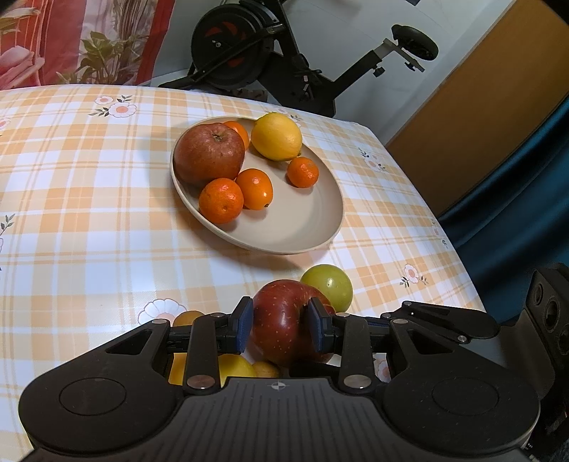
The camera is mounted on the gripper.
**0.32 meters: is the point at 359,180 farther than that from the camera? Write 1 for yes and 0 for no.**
1

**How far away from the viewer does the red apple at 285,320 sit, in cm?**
Maybe 14.6 centimeters.

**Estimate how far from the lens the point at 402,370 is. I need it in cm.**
6.8 centimeters.

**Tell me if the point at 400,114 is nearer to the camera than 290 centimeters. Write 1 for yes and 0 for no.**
1

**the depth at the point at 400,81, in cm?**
It's about 106.2 centimeters away.

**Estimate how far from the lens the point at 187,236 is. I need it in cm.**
Close to 22.3 centimeters.

